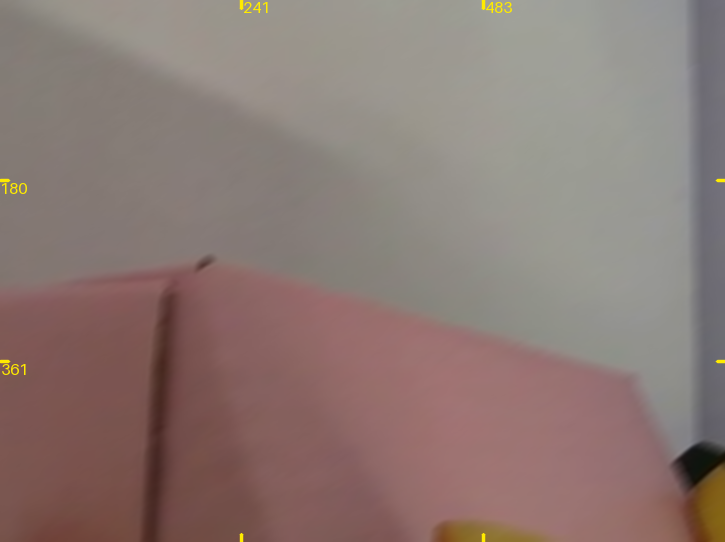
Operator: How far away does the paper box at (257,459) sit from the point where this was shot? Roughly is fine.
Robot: 0.09 meters
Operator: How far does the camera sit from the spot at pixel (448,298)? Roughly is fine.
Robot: 0.37 meters
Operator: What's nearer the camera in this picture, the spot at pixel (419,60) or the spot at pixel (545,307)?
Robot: the spot at pixel (419,60)
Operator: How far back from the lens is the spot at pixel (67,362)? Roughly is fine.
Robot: 0.10 meters
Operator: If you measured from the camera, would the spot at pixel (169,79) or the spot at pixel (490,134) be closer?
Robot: the spot at pixel (169,79)
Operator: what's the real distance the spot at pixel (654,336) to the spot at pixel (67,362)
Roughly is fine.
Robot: 0.55 meters
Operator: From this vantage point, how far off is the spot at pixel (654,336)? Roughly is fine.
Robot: 0.61 meters
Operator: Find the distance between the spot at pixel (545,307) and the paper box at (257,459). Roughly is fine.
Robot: 0.38 meters
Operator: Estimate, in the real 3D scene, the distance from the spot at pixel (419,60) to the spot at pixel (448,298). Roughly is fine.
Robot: 0.09 meters
